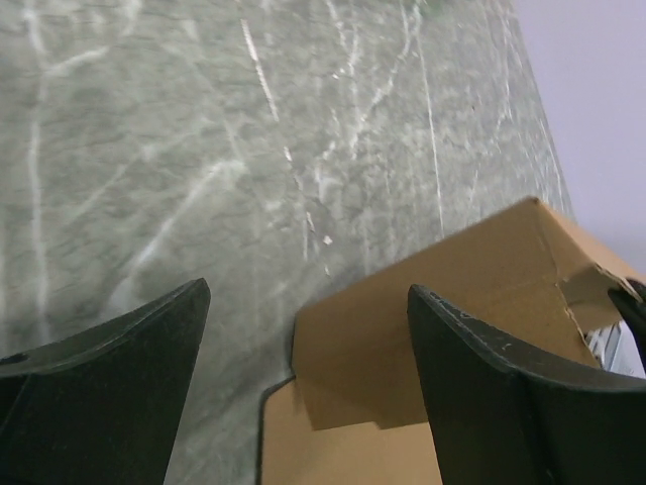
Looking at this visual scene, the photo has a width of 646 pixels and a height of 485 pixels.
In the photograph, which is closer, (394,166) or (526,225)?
(526,225)

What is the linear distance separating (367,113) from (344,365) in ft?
0.637

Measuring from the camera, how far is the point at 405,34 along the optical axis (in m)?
0.360

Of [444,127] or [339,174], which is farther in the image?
[444,127]

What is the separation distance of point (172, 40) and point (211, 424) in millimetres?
182

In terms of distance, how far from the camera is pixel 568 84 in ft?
2.106

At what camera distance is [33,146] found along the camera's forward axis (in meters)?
0.145

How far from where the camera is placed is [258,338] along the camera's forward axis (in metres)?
0.196

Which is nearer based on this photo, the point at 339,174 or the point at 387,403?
the point at 387,403

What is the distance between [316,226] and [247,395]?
4.01 inches

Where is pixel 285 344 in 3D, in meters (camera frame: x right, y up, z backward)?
(-0.019, -0.052, -0.206)

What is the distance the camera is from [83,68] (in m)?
0.162

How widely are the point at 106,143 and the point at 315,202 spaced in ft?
0.383

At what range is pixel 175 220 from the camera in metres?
0.178

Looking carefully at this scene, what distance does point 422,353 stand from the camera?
0.128m

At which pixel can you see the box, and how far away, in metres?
(472, 271), 0.146 metres

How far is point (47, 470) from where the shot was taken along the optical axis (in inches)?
2.72

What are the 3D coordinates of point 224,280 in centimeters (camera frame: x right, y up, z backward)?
(-4.6, -1.7, -18.9)
